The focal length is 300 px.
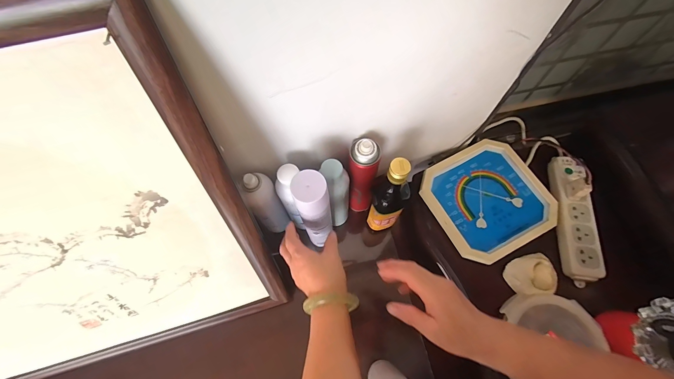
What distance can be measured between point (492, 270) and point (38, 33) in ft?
2.181

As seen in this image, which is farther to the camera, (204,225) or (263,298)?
(263,298)

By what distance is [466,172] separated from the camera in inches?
24.09

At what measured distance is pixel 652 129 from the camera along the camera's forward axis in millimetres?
1154

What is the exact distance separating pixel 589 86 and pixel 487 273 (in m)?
0.557

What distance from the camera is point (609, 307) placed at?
2.731 ft

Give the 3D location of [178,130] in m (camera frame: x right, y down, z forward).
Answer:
(-0.161, -0.060, 0.306)

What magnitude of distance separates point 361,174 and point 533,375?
1.174ft

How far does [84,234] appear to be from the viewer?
0.382 m

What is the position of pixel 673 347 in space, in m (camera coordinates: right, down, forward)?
(0.463, 0.218, 0.414)

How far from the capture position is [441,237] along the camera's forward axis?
59.1 cm

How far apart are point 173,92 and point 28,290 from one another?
16.06 inches

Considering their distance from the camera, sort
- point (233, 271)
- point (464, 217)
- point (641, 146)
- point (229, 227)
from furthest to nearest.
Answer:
point (641, 146)
point (464, 217)
point (233, 271)
point (229, 227)

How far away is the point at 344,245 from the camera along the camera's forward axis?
2260 millimetres

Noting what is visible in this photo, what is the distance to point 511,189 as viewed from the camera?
60.2 cm

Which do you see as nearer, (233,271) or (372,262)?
(233,271)

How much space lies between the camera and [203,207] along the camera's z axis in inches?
15.45

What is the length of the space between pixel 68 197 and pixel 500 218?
0.666 metres

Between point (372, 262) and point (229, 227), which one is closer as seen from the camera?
point (229, 227)

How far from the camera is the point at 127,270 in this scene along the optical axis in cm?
45.3

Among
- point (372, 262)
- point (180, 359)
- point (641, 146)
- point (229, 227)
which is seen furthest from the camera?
point (372, 262)

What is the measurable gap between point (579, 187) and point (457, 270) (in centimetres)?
27.9

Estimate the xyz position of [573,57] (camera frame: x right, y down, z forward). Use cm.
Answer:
(44.8, -25.0, 56.9)
